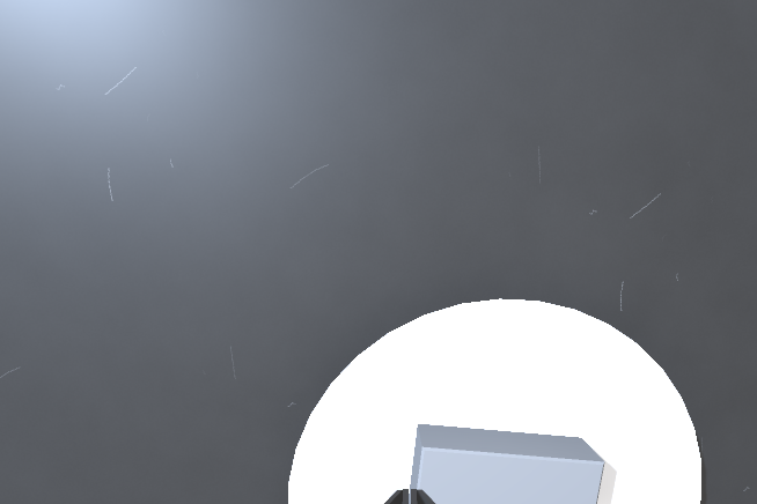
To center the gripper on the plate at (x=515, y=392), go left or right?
right
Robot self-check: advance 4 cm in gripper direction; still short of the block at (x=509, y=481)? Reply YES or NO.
YES
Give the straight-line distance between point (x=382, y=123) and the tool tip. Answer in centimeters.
14.1 cm
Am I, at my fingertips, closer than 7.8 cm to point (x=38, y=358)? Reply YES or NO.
NO
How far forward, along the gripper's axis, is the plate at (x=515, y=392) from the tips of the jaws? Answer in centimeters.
7.3 cm
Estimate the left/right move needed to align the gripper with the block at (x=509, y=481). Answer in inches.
1.5 in right
